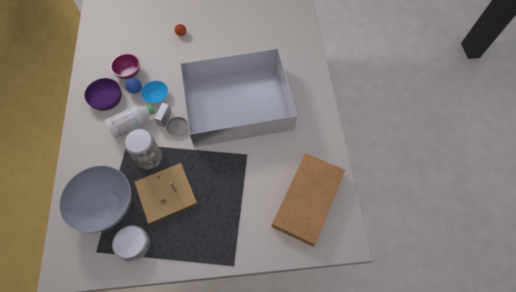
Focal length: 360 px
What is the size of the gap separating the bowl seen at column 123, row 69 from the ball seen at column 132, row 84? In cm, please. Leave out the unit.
0.8

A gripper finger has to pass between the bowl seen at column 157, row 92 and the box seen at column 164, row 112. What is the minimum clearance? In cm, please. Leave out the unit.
2.0

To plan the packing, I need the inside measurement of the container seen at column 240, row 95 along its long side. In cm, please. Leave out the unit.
29.8

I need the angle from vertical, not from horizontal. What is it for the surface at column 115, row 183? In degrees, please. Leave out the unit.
45

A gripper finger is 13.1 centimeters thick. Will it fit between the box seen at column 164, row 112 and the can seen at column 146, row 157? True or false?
false

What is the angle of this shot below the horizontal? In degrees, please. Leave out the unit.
64

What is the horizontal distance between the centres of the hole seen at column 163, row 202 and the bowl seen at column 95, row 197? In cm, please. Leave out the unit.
15.7

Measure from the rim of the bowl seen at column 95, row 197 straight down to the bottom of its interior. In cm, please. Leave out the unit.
7.0

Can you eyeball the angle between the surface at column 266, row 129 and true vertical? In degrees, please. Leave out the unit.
0

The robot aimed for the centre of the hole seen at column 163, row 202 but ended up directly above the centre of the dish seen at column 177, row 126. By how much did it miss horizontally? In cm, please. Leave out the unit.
23.6

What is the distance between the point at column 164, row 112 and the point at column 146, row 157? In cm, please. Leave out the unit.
16.4

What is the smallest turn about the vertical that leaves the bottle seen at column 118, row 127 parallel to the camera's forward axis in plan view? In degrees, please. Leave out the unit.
58

